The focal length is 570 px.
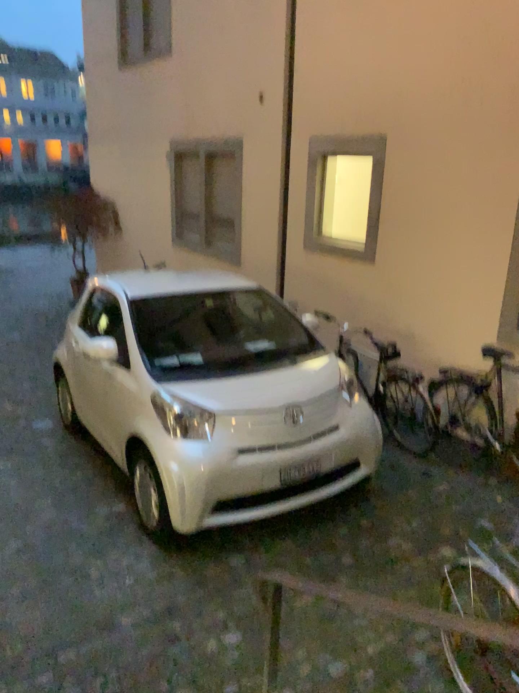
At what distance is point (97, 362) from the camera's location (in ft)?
12.5

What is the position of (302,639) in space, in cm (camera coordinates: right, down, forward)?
(22, 147, 281)

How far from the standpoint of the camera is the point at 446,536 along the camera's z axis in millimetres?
3682

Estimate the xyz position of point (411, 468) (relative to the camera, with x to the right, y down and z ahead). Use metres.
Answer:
(1.20, 1.02, 4.50)

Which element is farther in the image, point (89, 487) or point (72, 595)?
point (89, 487)

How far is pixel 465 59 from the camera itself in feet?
14.3

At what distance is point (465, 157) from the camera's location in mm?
4477

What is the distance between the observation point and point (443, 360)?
4.87 m

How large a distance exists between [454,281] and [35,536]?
3.63 metres

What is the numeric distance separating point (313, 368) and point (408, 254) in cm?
167

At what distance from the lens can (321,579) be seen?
10.4 feet

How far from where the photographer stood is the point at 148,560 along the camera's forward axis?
3.37m

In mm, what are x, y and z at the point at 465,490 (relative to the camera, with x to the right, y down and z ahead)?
(1499, 1095, 4156)

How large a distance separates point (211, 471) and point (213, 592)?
2.12 ft

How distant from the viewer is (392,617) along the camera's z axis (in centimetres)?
278

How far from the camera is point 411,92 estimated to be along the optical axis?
477 cm

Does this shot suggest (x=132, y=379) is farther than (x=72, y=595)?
Yes

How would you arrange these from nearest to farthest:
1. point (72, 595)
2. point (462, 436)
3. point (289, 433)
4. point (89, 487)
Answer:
point (72, 595)
point (289, 433)
point (89, 487)
point (462, 436)

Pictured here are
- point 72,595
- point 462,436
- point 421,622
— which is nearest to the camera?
point 421,622

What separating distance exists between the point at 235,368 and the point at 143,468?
88 cm

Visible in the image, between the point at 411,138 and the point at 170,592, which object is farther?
the point at 411,138

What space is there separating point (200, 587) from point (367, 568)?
0.96 metres

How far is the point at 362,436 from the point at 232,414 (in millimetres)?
1044
